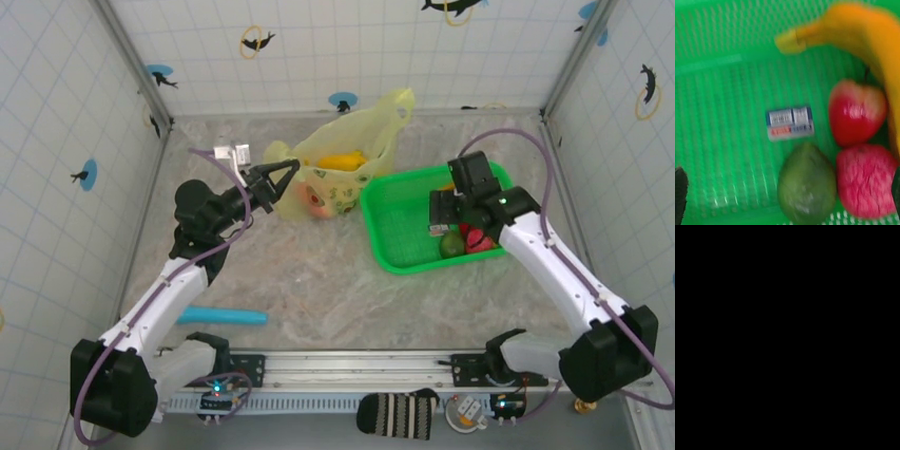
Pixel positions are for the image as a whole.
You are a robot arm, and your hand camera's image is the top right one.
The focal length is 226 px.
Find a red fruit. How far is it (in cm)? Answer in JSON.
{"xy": [857, 111], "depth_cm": 22.0}
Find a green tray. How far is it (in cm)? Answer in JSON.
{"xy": [714, 103], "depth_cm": 27.7}
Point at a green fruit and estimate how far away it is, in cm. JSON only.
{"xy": [807, 184], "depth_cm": 20.7}
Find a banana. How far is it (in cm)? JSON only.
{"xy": [886, 57], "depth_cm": 18.2}
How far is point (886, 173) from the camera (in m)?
0.197
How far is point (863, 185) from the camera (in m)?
0.198
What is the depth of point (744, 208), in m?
0.253
